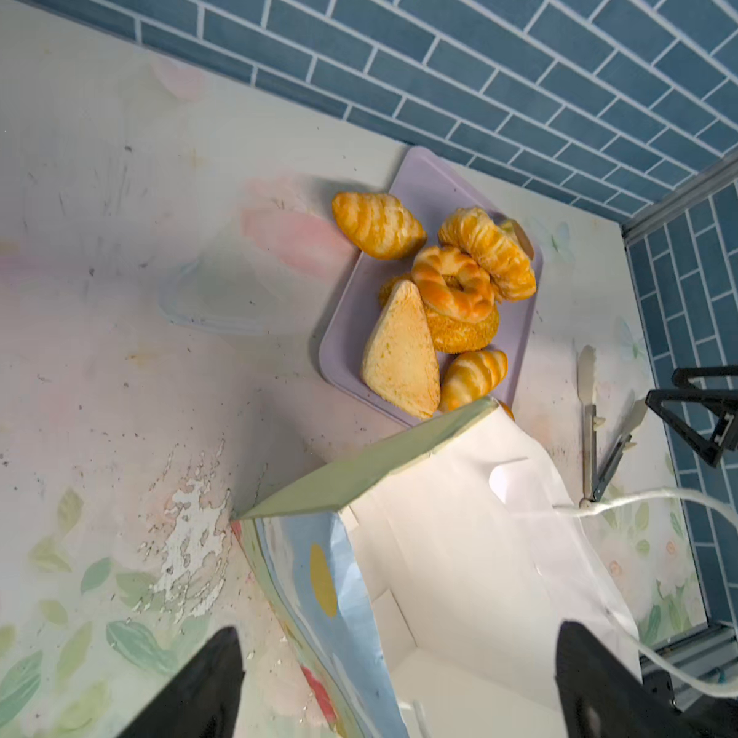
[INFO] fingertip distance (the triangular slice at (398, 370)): 0.382 m
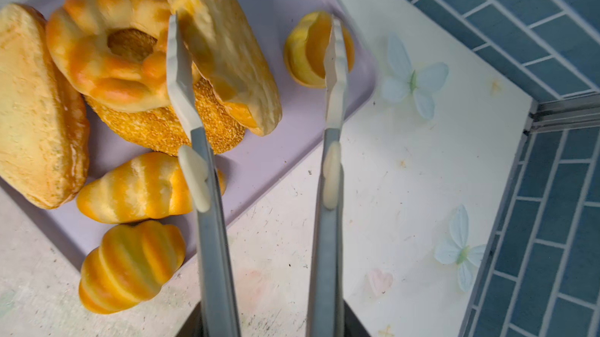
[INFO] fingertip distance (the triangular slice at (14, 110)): 0.234 m
